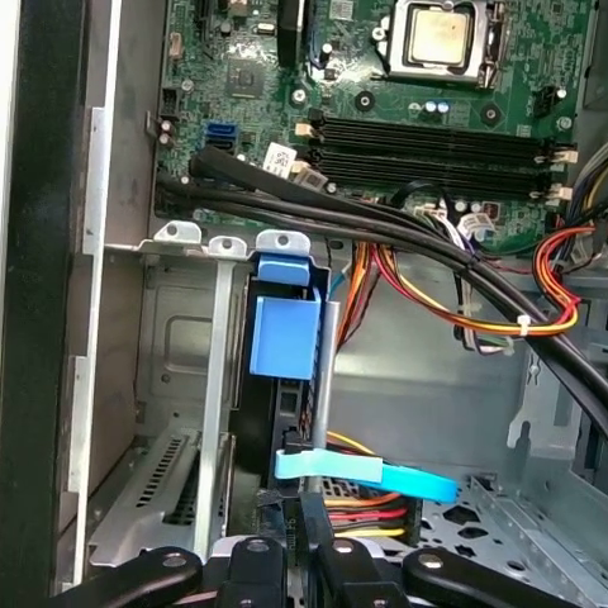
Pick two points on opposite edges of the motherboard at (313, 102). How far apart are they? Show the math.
True span ≈ 24.3 cm
Edges: (163, 88), (572, 128)
Apparent span = √((572 - 163)² + (128 - 88)²) = 411 px
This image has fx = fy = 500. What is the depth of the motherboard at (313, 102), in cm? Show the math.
Depth = focal length · true span / apparent span = 500 · 24.3 / 411 = 29.6 cm
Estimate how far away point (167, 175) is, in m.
0.282
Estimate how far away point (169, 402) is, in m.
0.328
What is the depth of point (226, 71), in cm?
29.7
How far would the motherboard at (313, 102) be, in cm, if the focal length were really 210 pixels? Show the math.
Depth = focal length · true span / apparent span = 210 · 24.3 / 411 = 12.4 cm
